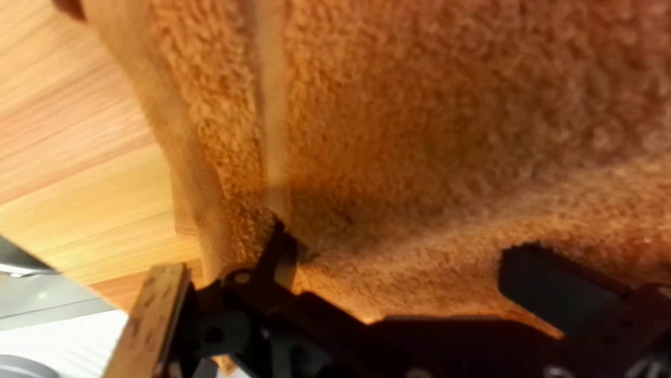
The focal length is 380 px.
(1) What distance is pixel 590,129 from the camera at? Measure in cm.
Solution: 10.0 centimetres
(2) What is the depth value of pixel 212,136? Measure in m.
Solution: 0.125 metres
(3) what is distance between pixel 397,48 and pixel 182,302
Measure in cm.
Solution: 8.6 centimetres
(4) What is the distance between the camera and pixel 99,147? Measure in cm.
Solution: 14.5 centimetres
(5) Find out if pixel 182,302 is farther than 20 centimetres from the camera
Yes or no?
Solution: No
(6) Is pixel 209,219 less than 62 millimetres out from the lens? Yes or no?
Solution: No
